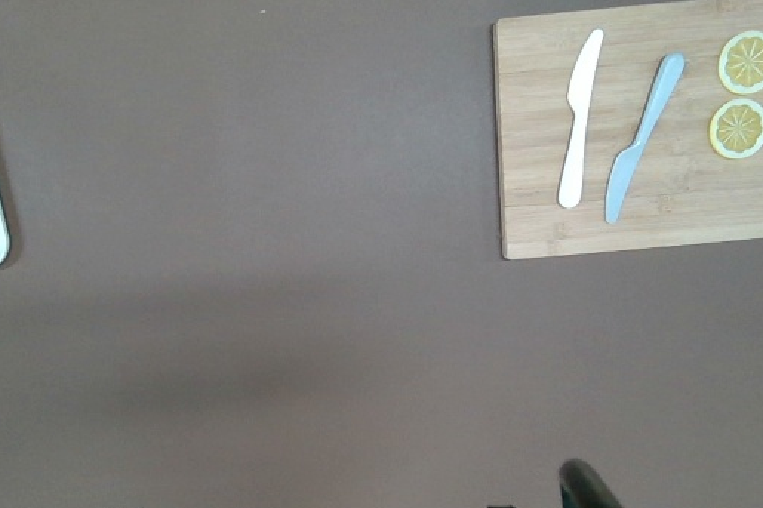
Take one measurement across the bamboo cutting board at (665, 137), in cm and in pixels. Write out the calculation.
True size ≈ 23.7 cm
Endpoints: (654, 4), (675, 245)
Size in the image = √((675 - 654)² + (245 - 4)²) = 242 px
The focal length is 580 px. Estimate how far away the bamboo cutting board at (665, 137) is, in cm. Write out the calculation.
Distance = focal length · true size / size in the image = 580 · 23.7 / 242 = 56.8 cm
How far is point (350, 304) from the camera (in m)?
0.623
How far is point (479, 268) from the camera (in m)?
0.614
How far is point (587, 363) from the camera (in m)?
0.632
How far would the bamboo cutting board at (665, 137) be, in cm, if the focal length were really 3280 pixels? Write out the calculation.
Distance = focal length · true size / size in the image = 3280 · 23.7 / 242 = 321.2 cm
